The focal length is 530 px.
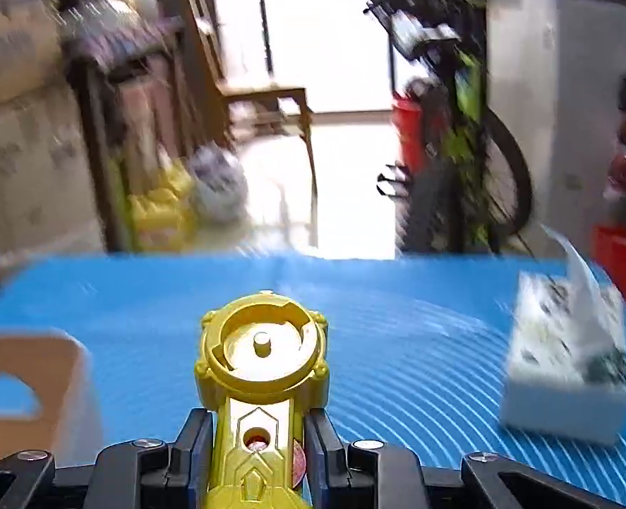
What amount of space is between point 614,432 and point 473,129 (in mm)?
726

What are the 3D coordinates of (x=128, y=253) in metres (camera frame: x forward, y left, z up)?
(1.366, 0.495, 0.009)

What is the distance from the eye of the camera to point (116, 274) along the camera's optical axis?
0.563 metres

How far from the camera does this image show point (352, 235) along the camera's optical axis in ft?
5.628

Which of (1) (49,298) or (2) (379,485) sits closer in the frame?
(2) (379,485)

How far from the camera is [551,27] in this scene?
3.816 feet

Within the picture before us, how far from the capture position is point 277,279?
1.733 ft

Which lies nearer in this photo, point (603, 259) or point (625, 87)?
point (603, 259)

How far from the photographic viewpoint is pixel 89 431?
0.745ft

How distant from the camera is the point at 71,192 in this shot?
1086 mm

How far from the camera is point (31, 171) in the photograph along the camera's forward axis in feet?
3.077

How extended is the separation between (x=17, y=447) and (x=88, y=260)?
14.00 inches

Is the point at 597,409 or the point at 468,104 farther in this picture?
the point at 468,104

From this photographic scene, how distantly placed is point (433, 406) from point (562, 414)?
9.4 centimetres

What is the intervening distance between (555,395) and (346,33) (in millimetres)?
2913

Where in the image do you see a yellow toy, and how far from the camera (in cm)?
(257,412), 11.6 cm

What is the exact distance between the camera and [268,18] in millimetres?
2820

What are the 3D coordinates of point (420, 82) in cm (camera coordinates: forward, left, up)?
(195.7, -42.7, 67.2)
